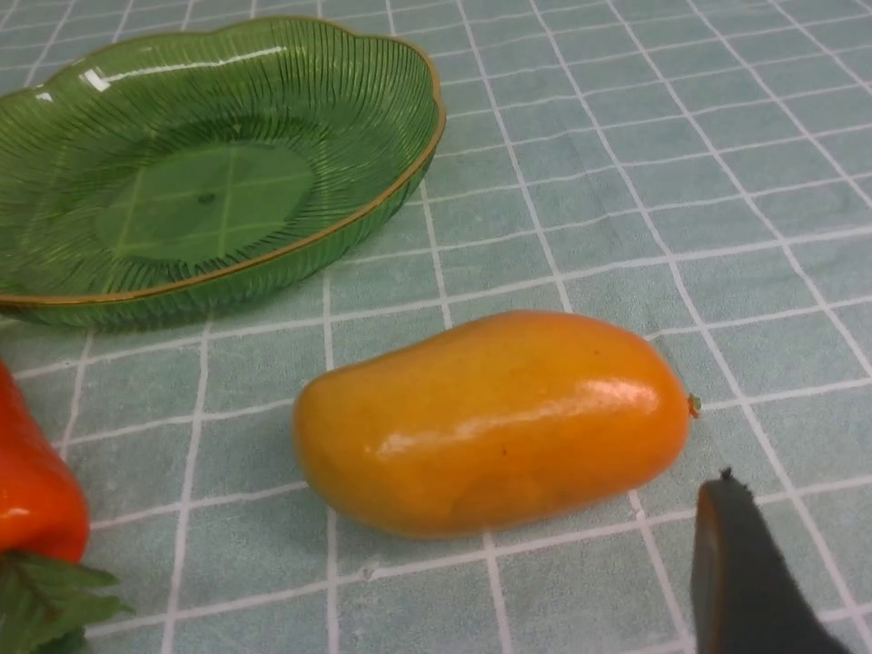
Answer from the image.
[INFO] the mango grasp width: 6.2cm
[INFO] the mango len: 11.1cm
